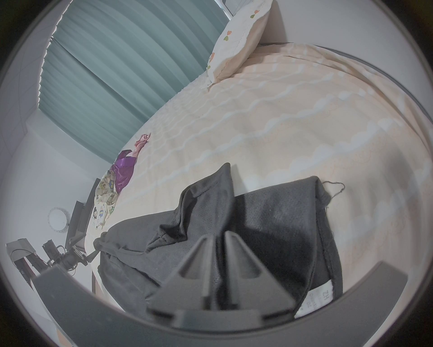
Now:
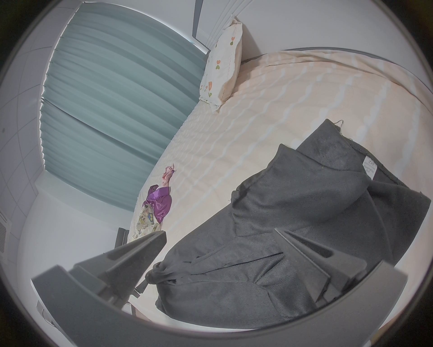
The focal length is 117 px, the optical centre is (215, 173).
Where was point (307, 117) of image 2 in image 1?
[294, 148]
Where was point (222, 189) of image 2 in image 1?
[161, 190]
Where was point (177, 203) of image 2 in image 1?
[133, 181]
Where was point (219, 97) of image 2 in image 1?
[215, 74]
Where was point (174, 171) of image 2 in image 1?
[146, 141]
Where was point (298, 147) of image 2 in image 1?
[249, 192]
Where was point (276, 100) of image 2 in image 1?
[269, 101]
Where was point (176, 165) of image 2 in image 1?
[151, 136]
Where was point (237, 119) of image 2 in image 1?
[216, 108]
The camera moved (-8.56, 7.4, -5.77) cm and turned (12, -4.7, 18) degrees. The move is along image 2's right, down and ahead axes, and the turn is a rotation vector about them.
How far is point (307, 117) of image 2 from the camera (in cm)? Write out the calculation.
Same point in image 1: (294, 148)
Lens distortion: too large to triangulate
Depth ≈ 17.4 cm
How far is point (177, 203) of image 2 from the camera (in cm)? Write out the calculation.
Same point in image 1: (133, 181)
Lens distortion: too large to triangulate
Depth ≈ 43.0 cm
